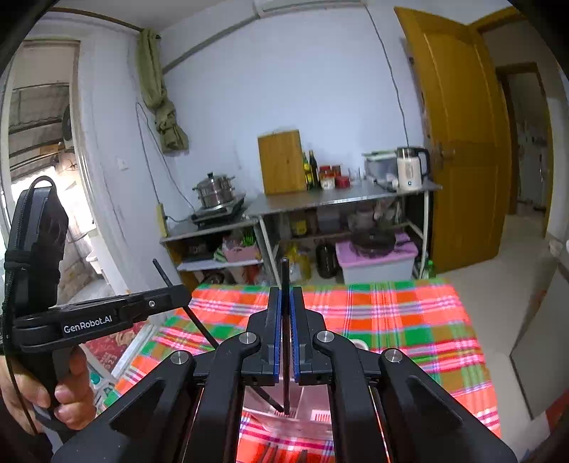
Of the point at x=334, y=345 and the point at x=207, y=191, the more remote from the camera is the point at x=207, y=191.
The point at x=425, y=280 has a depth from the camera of 0.48 meters.
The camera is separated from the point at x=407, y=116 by 1.26 meters.
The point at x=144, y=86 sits 1.09 meters from the camera.
